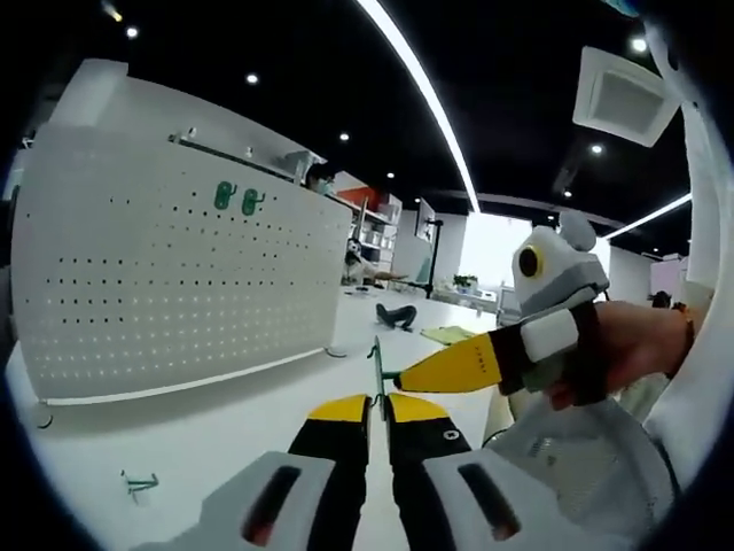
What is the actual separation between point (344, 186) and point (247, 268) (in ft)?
13.74

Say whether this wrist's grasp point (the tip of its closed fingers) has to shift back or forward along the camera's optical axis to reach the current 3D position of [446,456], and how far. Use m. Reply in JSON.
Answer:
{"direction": "back", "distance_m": 0.072}

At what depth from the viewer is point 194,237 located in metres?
0.28

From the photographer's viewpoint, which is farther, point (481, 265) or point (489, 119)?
point (481, 265)

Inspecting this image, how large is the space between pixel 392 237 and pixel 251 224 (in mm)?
4896

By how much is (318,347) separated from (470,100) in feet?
9.71

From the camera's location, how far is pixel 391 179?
4963mm

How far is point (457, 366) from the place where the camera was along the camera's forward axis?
0.336 ft

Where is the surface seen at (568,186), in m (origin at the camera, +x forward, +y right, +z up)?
(3.032, 3.489, 1.685)

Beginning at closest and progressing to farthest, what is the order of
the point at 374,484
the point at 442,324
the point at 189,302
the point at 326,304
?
1. the point at 374,484
2. the point at 189,302
3. the point at 326,304
4. the point at 442,324

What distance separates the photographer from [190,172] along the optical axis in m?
0.25

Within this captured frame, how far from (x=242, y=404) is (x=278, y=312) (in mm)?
199

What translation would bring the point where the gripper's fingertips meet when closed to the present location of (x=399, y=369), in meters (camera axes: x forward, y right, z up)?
(0.448, 0.069, -0.168)

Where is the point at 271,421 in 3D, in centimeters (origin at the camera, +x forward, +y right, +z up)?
(28.8, -14.8, -20.5)

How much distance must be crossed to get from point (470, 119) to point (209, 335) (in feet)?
11.08

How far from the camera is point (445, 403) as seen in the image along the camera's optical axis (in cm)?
42.7

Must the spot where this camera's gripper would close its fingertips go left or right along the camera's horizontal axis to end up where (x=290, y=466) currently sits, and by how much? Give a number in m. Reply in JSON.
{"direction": "left", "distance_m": 0.020}

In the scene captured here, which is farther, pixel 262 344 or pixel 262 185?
pixel 262 344

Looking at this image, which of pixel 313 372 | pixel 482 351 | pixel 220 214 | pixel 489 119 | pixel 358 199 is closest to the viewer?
pixel 482 351

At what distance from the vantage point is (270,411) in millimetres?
312

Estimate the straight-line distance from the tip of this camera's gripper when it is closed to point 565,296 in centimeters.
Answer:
14.3

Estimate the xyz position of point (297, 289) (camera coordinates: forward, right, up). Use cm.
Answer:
(49.1, -15.7, -1.8)

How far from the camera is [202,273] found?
302mm

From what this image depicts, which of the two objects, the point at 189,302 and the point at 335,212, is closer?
the point at 189,302

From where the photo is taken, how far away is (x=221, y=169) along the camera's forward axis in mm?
289

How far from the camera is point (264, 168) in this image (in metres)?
2.23

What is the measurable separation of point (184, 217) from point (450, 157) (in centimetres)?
416.2
